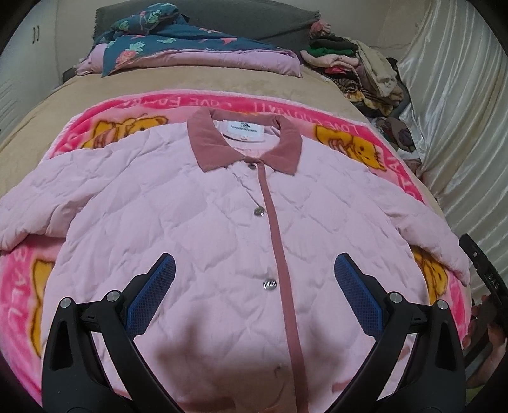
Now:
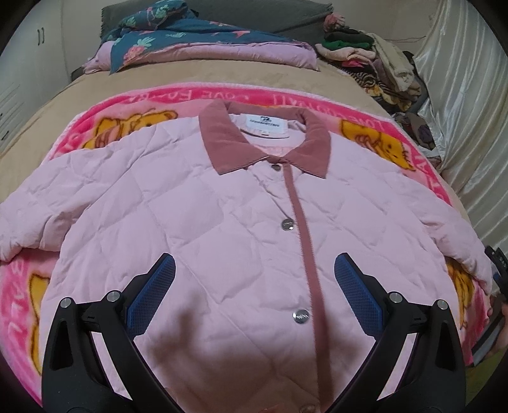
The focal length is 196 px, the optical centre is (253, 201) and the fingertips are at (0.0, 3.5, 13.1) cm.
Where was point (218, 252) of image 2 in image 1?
[203, 232]
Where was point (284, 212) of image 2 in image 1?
[256, 202]
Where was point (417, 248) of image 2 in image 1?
[380, 235]
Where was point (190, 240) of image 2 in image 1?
[180, 223]
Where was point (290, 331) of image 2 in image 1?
[260, 294]
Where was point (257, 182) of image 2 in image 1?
[235, 178]
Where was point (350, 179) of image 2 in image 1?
[317, 176]
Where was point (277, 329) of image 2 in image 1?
[250, 293]
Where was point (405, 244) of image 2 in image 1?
[368, 231]
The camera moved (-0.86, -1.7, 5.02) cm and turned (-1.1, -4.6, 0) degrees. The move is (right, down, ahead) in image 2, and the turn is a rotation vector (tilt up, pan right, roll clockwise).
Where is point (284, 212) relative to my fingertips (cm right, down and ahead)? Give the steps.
In image 1: (256, 202)
Lens distortion: small
With the camera's turn undone = (256, 202) rotated by (1.1, 4.6, 0) degrees = (272, 198)
Shift in y = 198 - 212 = -14 px
Pixels from centre = 198 - 201 = -3 px
Depth = (focal length · move down - pixels from centre · move ahead) / shift = (196 · (-1.7) - (-3) · 5.02) / (-14) = (-333.2 - (-15.06)) / (-14) = -318.14 / (-14) = 22.7 cm
Right of the camera = (x - centre x) · depth / focal length = (284 - 253) · 22.7 / 196 = 3.6 cm
Down from the camera = (y - centre y) · depth / focal length = (212 - 201) · 22.7 / 196 = 1.3 cm
Offset = (right, down, depth) - fingertips = (3.6, 1.3, 22.7) - (0.0, 3.5, 13.1) = (3.6, -2.2, 9.6) cm
Would the fingertips close on that exact spot? no
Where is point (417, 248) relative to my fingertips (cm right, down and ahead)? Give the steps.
In image 1: (380, 235)
Lens distortion: too large to triangulate
Estimated depth ≈ 19.8 cm
Right of the camera ≈ 23.3 cm
Down from the camera ≈ 6.6 cm
Offset = (right, down, depth) - fingertips = (23.3, 6.6, 19.8) - (0.0, 3.5, 13.1) = (23.3, 3.1, 6.7) cm
Would the fingertips close on that exact spot? no
